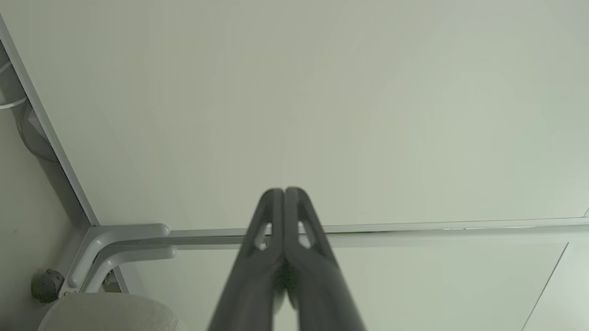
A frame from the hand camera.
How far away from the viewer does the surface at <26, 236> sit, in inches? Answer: Roughly 29.4 inches from the viewpoint.
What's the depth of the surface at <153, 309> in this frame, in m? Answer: Estimated at 0.661 meters.
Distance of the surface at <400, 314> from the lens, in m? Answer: Maybe 1.100 meters.
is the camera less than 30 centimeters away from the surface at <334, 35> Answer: No
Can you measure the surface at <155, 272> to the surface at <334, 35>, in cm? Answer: About 76.7 centimeters.
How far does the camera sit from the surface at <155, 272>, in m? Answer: That's 1.005 meters.
